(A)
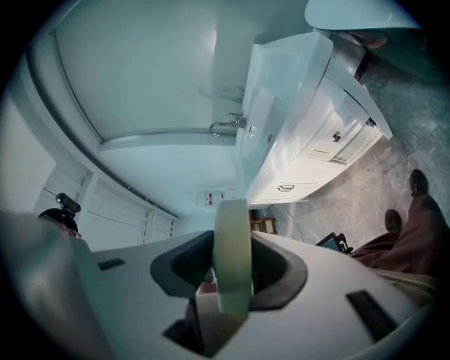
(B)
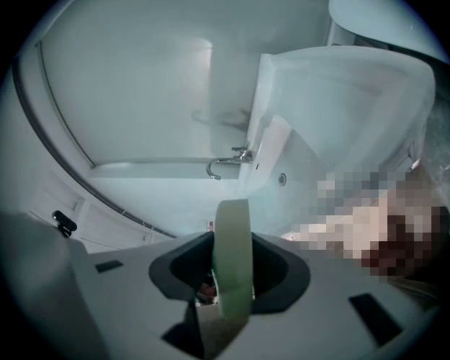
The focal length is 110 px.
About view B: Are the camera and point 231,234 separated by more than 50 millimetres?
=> Yes
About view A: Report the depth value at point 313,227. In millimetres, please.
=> 878 millimetres
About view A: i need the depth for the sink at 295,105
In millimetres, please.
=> 210 millimetres
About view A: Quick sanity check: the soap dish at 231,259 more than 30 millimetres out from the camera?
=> Yes
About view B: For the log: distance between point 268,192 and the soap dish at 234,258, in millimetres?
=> 649 millimetres
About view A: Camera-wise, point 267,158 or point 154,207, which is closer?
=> Point 267,158
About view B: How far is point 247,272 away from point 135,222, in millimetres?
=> 2688 millimetres
